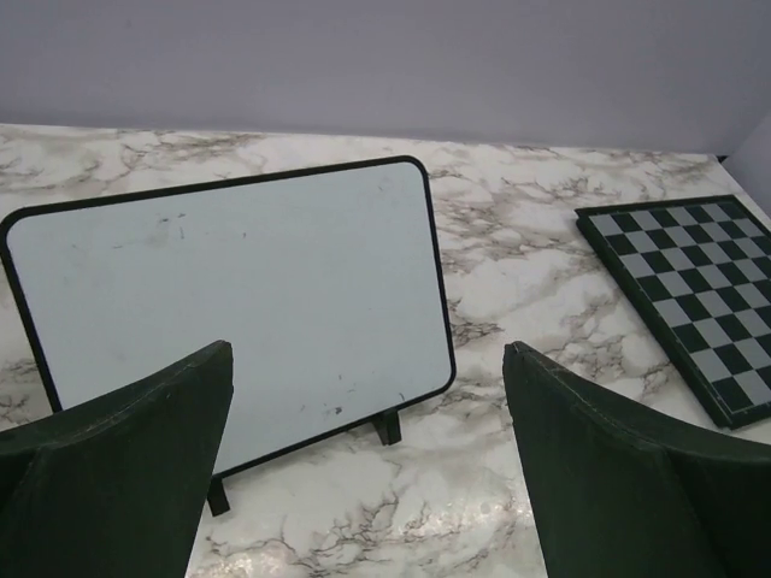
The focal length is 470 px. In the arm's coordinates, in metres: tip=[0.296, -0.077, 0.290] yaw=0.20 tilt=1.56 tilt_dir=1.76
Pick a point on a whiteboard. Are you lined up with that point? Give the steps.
Whiteboard: at (304, 267)
Going straight down, the gripper lands at: (310, 540)
Error right in the picture: about -0.028 m
Error up in the picture: about 0.162 m
Picture right, in the arm's axes = (cos(yaw), sin(yaw)) = (cos(0.20), sin(0.20)) = (0.980, 0.199)
Picture up, in the arm's axes = (-sin(yaw), cos(yaw)) = (-0.199, 0.980)
Move = error right * picture right + error up * picture up = -0.028 * (0.980, 0.199) + 0.162 * (-0.199, 0.980) = (-0.060, 0.153) m
Target = tip + move = (0.296, -0.077) + (-0.060, 0.153) = (0.236, 0.076) m
Length of the move = sqrt((-0.060)^2 + 0.153^2) = 0.164 m
Lined up (within 0.02 m)? 0.164 >= 0.02, so no
